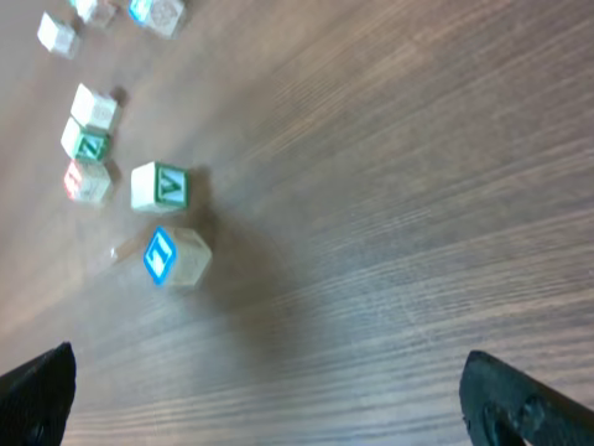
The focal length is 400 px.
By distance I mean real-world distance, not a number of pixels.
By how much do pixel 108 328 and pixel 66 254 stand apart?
0.126 m

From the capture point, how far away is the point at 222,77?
288mm

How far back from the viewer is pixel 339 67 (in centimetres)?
22.6

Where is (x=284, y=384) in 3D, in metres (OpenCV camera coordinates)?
(-0.008, 0.091, 0.227)

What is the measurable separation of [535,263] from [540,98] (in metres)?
0.065

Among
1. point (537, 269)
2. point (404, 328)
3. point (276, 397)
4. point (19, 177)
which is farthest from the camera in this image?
point (19, 177)

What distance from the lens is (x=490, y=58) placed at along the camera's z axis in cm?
17.8

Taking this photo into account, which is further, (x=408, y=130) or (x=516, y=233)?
(x=408, y=130)

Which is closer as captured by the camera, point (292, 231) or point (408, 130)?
point (408, 130)

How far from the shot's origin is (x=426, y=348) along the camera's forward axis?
0.182 meters

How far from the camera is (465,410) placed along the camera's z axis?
0.096m

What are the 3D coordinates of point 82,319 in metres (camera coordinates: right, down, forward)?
(-0.214, 0.096, 0.384)

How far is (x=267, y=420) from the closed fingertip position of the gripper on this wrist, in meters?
0.158

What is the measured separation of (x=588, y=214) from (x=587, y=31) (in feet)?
0.228

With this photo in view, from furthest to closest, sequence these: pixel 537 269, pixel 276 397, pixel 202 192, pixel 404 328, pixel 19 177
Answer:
pixel 19 177 > pixel 202 192 > pixel 276 397 > pixel 404 328 > pixel 537 269

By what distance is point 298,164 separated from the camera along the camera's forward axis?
23.6cm

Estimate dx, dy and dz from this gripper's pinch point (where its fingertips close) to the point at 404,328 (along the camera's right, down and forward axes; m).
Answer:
(0.056, 0.014, 0.094)

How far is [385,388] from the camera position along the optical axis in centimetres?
19.1

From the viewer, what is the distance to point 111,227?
364 millimetres

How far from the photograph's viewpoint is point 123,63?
1.262ft

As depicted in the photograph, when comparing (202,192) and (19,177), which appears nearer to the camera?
(202,192)

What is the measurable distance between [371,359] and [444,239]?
2.64 inches

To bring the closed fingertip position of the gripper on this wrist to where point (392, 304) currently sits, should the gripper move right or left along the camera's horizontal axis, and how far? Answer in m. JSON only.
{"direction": "right", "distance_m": 0.052}

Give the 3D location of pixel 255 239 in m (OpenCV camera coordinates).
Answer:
(-0.026, 0.010, 0.251)

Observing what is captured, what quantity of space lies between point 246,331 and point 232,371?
0.095 feet

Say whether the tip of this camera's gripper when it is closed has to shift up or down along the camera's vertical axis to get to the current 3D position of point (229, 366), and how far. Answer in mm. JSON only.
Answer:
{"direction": "down", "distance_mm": 56}

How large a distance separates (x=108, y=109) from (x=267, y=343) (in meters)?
0.283
